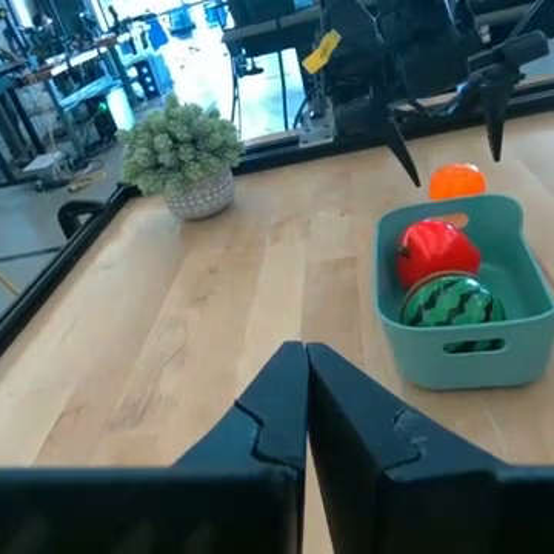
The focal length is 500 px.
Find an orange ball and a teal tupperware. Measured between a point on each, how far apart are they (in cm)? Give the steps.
Orange ball: pixel (454, 182), depth ≈ 47.0 cm
Teal tupperware: pixel (510, 367), depth ≈ 28.6 cm
Difference across the image ≈ 14.9 cm
Depth difference = 47.0 - 28.6 = 18.4 cm
Total distance = √(difference across the image² + depth difference²) = √(14.9² + 18.4²) = 23.7 cm
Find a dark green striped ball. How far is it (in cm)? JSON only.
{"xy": [451, 300], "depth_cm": 29.2}
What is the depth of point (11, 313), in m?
0.52
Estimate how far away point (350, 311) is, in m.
0.40
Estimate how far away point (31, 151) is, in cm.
413.3
